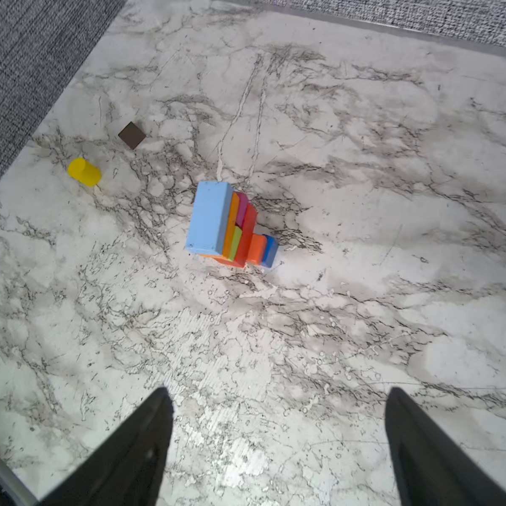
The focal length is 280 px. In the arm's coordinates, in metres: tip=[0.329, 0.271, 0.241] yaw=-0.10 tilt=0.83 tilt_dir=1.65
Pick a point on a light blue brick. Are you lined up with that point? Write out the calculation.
Light blue brick: pixel (210, 218)
Where the gripper would land if lowered vertically: (316, 368)
Offset right in the image ≈ -0.078 m
Offset up in the image ≈ 0.117 m
Image right, in the arm's axes = (cos(yaw), sin(yaw)) = (cos(-0.10), sin(-0.10)) = (0.995, -0.100)
Image up, in the arm's axes = (-sin(yaw), cos(yaw)) = (0.100, 0.995)
Move = offset right × image right + offset up × image up = -0.078 × (0.995, -0.100) + 0.117 × (0.100, 0.995) = (-0.066, 0.124) m
New position = tip + move = (0.329, 0.271) + (-0.066, 0.124) = (0.263, 0.395) m
Length of the move = √((-0.066)² + 0.124²) = 0.140 m
Lined up (within 0.02 m)? 0.140 ≥ 0.02, so no
